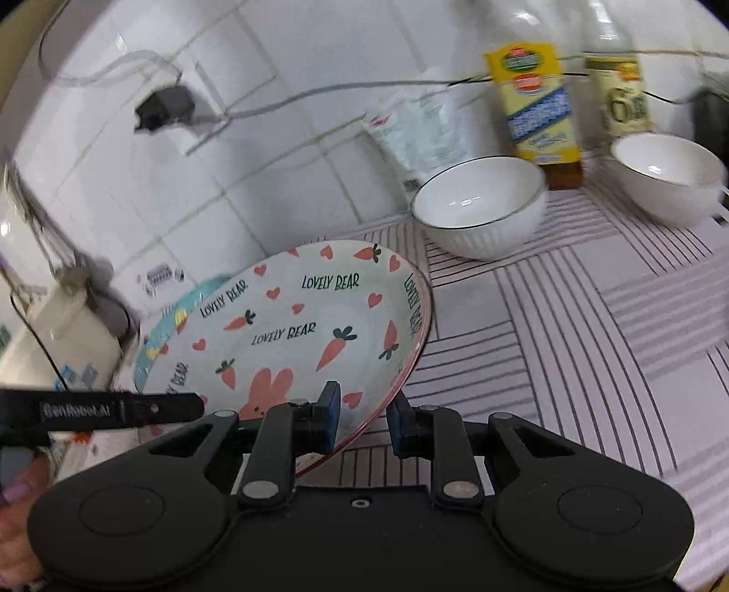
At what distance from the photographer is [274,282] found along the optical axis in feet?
0.782

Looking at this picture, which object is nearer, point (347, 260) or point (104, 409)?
point (104, 409)

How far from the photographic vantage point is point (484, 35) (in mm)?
255

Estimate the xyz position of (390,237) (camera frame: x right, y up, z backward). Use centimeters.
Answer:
(3.3, 8.2, -37.3)

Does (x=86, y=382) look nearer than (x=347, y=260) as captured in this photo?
No

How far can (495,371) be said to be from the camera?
207mm

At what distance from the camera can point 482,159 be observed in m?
0.288

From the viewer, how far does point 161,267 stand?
0.492 metres

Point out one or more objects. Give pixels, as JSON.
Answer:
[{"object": "white jar", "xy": [59, 337]}]

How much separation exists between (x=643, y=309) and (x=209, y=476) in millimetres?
258

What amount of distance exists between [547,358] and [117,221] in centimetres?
58.8

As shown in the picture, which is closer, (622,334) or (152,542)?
(152,542)

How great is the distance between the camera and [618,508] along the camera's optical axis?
0.134ft

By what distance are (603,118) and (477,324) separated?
0.907ft

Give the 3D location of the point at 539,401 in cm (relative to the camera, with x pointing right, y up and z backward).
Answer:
(10.5, -5.3, -17.9)

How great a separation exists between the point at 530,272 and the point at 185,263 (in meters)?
0.475

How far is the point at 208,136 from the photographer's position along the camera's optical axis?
35.1 cm

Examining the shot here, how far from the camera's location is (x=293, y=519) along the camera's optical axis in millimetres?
50
